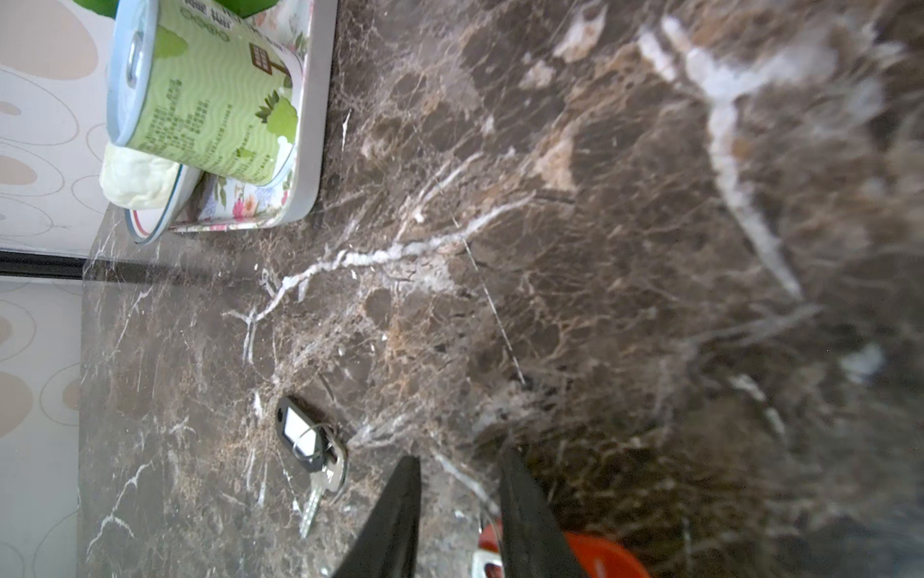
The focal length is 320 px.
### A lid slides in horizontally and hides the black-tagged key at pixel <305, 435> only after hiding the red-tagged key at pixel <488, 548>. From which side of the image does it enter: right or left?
right

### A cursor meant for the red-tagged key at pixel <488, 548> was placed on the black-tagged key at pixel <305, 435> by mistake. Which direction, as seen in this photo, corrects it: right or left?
right

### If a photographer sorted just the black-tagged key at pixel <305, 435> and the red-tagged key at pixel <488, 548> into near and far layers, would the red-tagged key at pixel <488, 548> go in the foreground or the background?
the foreground

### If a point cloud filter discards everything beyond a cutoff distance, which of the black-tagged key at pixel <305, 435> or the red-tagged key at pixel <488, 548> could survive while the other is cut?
the red-tagged key

